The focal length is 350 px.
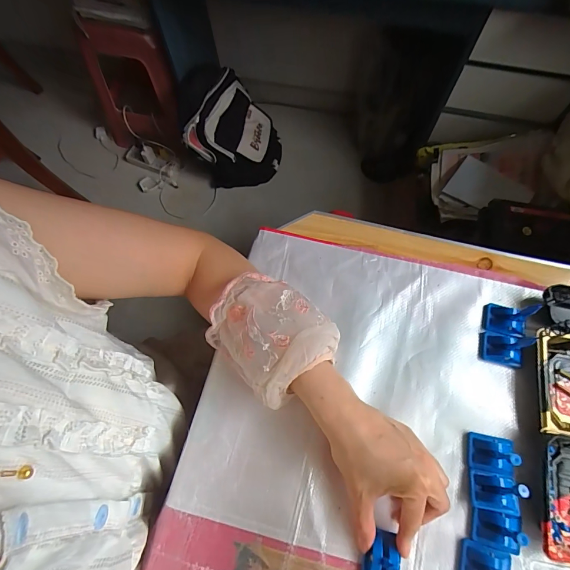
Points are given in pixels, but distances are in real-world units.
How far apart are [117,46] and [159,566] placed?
1425 mm

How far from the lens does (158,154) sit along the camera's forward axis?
1489mm

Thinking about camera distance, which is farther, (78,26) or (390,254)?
(78,26)

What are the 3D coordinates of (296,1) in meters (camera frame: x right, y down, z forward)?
(0.028, -0.682, 0.846)

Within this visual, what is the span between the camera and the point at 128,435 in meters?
0.306

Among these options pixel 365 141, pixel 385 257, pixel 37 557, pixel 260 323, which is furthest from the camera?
pixel 365 141

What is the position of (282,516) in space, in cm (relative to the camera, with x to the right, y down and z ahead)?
(-0.3, 22.5, 34.3)

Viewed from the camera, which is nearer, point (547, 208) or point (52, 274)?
point (52, 274)

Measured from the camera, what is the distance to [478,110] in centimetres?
102.6

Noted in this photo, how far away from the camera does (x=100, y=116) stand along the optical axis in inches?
62.62

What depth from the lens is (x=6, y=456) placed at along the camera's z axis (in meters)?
0.208

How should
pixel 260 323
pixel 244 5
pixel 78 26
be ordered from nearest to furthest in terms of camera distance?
pixel 260 323 → pixel 244 5 → pixel 78 26

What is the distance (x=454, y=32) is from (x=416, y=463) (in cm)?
98.1

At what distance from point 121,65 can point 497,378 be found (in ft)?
5.030

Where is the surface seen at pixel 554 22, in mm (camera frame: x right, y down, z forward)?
(592, -577, 774)

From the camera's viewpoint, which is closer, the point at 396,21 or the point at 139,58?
the point at 396,21

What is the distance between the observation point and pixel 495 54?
2.832ft

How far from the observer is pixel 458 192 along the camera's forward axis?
1039 mm

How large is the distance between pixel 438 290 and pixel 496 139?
86.0cm

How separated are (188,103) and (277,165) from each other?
0.402 meters

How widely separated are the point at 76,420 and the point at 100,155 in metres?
1.674

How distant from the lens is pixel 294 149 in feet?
5.158

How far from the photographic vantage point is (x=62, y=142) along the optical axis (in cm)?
175.5
